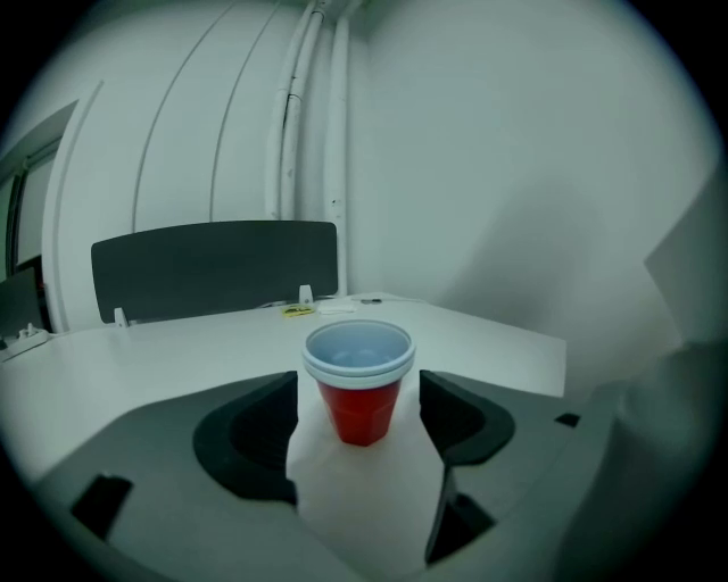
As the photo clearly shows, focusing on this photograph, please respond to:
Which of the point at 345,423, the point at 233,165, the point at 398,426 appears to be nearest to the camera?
the point at 345,423

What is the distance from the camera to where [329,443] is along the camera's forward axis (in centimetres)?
10.8

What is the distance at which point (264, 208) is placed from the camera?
459mm

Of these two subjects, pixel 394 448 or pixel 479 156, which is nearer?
pixel 394 448

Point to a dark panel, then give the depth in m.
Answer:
(215, 268), 0.381 m

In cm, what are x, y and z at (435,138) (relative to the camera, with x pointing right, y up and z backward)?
(24.2, 53.5, -46.1)

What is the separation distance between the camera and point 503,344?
236 millimetres

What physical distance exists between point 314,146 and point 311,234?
0.43 m

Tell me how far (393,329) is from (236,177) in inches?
28.31

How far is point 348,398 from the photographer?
81mm

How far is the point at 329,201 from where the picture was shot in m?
0.55

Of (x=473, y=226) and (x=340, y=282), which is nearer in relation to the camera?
(x=473, y=226)

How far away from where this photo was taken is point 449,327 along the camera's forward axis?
0.33 metres

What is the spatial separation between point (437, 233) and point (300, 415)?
23.27 inches

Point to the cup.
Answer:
(360, 412)

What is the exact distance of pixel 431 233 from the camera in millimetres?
557

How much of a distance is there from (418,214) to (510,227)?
32.2cm

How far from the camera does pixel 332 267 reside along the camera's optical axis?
558mm

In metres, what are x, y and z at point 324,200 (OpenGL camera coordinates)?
(-0.145, 0.321, -0.563)
